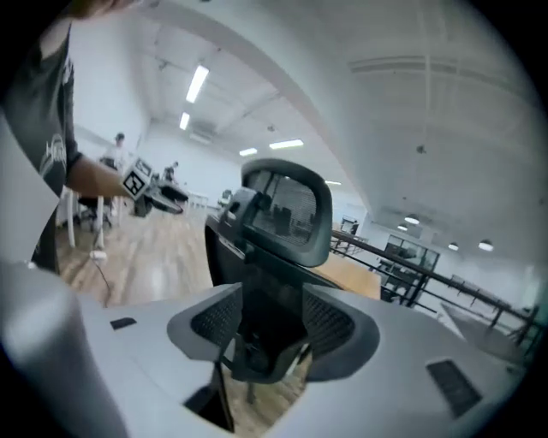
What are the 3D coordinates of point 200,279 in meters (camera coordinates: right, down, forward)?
(-0.899, 0.735, 1.406)

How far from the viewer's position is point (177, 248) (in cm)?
181.3

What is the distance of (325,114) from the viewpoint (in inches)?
43.73

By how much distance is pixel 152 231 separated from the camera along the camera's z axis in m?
1.92

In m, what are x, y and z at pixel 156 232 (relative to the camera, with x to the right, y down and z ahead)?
(-2.202, 0.227, 1.945)

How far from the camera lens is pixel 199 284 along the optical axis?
1.31m

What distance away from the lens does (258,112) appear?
9.664 ft

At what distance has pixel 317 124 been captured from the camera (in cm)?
125.2

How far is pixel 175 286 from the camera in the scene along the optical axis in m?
1.12

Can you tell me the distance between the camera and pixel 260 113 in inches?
116.65

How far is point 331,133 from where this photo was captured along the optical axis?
1.31 metres
